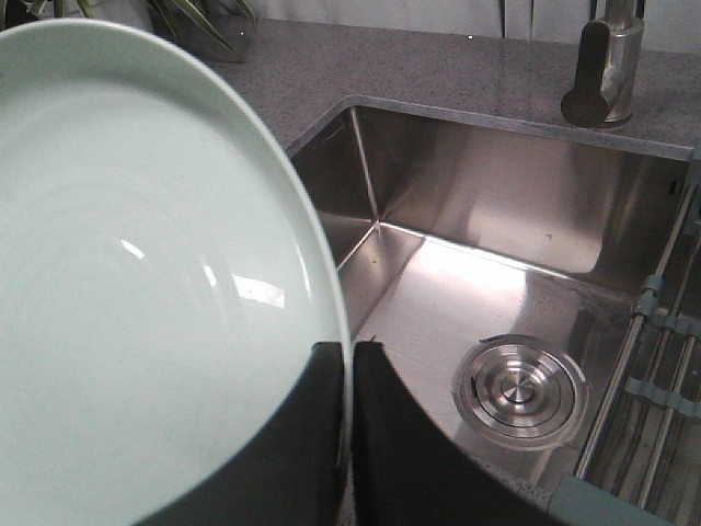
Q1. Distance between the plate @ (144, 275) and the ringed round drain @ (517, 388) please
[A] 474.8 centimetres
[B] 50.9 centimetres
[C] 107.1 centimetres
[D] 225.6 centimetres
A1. B

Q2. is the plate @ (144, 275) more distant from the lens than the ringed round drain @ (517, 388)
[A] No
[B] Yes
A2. A

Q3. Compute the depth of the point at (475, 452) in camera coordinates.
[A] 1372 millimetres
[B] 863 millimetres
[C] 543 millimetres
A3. C

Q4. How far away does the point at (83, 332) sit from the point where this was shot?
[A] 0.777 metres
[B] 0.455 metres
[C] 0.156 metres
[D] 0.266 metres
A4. C

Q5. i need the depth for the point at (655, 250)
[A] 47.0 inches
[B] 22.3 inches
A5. B

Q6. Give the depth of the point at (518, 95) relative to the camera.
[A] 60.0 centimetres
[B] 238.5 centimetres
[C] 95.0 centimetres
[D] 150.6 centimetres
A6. A

